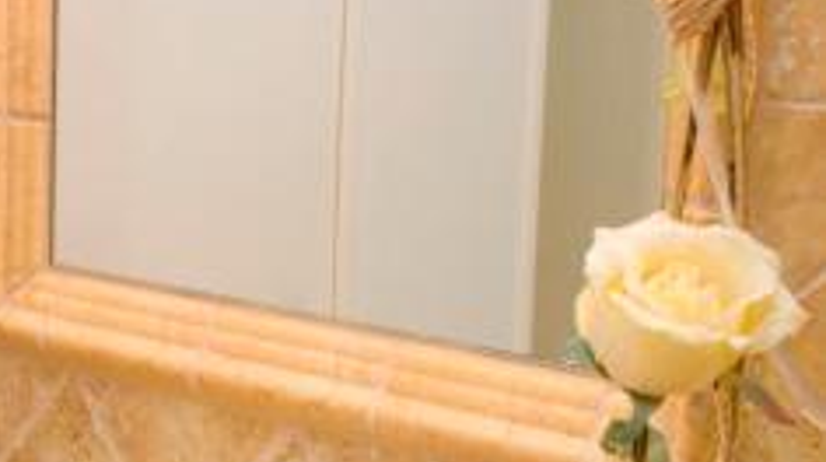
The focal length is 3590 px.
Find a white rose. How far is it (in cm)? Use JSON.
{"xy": [680, 302], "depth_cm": 100.6}
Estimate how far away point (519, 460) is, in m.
1.22
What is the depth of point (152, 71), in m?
1.42
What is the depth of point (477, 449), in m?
1.24
